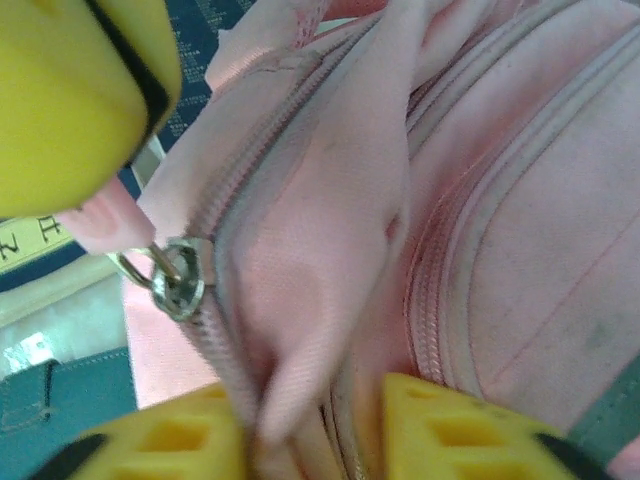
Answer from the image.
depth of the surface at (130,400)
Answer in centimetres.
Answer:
In camera coordinates, the surface at (130,400) has a depth of 19.0 cm.
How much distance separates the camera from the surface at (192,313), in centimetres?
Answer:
The surface at (192,313) appears at a camera distance of 6.7 cm.
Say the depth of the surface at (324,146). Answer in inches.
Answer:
Seen from the camera, the surface at (324,146) lies at a depth of 2.9 in.
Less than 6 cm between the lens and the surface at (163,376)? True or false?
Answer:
false
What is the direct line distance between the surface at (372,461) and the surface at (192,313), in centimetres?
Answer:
distance from the surface at (372,461) to the surface at (192,313) is roughly 4.7 cm
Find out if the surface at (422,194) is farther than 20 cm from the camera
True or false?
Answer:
false
